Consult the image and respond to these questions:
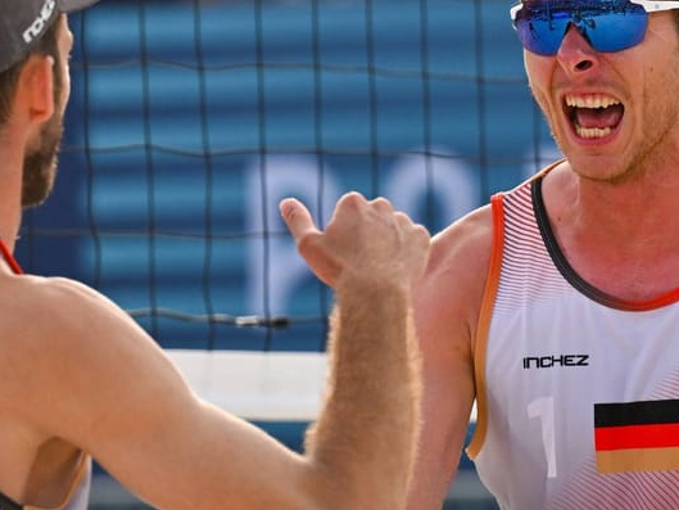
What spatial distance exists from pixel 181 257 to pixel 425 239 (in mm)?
11159

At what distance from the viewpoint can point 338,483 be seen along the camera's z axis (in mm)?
6423

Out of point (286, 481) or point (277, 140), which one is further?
point (277, 140)

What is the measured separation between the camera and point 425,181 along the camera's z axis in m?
17.6

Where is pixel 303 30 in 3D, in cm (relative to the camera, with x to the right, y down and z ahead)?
(-14, -88, 1800)

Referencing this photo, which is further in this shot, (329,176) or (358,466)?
(329,176)

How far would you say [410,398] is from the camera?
260 inches

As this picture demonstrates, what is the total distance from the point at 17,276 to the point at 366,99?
11712 mm

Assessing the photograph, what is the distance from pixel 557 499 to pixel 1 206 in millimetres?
1784

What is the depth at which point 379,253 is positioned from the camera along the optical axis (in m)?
6.77

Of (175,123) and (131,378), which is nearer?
(131,378)

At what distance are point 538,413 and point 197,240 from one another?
984cm

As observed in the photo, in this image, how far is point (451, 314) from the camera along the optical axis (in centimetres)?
844

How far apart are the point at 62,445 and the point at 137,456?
0.54ft

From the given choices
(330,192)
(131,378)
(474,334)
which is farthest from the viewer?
(330,192)

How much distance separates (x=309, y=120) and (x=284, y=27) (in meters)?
0.40

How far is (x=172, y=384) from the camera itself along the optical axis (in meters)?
6.34

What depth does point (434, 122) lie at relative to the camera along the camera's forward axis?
59.4 ft

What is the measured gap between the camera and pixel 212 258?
17.8 meters

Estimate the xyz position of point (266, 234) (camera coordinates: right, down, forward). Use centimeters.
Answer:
(-22, -6, 1363)

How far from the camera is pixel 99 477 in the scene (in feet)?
54.9

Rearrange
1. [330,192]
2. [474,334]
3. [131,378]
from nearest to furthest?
1. [131,378]
2. [474,334]
3. [330,192]

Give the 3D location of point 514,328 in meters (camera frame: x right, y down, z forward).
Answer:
(0.31, 0.13, 8.28)
